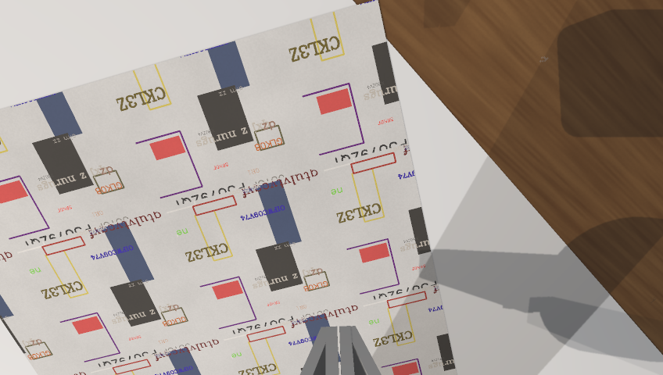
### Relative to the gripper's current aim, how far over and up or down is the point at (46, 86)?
Left: 11.5 cm / up: 7.5 cm.

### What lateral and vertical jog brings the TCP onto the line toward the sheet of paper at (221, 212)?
Left: 5.1 cm / up: 2.0 cm.

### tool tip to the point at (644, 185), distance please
15.8 cm.

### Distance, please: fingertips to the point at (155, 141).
11.1 cm.

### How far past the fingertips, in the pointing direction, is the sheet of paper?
6.3 cm.

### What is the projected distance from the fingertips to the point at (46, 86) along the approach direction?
6.1 cm.

